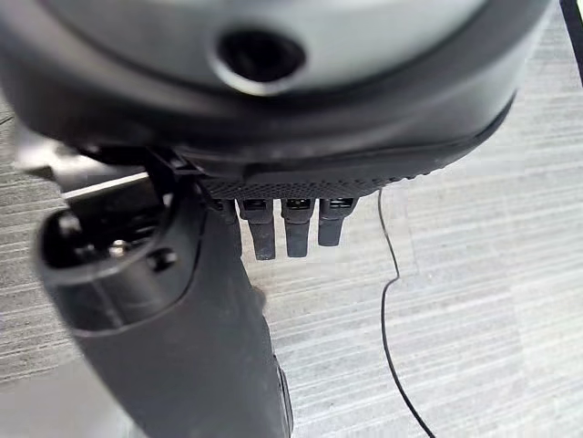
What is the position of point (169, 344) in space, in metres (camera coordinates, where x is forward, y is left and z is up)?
(0.055, 0.024, -0.023)

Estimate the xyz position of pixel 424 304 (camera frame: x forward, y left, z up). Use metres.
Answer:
(0.679, -0.330, -0.187)

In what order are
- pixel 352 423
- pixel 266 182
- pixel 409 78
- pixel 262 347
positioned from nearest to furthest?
pixel 409 78 → pixel 266 182 → pixel 262 347 → pixel 352 423

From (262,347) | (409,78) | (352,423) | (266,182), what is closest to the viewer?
(409,78)

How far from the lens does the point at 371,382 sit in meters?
0.649

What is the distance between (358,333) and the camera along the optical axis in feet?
2.133

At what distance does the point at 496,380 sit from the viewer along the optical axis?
70.3 cm

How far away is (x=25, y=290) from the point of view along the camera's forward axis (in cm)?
57.9

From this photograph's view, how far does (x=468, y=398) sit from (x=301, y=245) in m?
0.769

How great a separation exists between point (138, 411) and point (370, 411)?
733 mm

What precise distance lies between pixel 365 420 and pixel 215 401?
27.36 inches

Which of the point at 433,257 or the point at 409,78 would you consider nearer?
the point at 409,78

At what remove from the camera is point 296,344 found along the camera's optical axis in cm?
62.5

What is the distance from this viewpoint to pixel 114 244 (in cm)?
5.4

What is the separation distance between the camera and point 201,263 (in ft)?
0.200

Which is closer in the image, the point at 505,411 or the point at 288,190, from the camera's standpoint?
the point at 288,190

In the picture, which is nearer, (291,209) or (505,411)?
(291,209)

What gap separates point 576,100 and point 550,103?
10.3 centimetres

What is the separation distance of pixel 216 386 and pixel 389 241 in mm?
633

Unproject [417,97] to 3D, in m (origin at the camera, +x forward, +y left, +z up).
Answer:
(0.051, -0.024, 0.024)

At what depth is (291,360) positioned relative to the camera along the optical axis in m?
0.621

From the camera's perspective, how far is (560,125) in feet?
2.534

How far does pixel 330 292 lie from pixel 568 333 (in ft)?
2.316
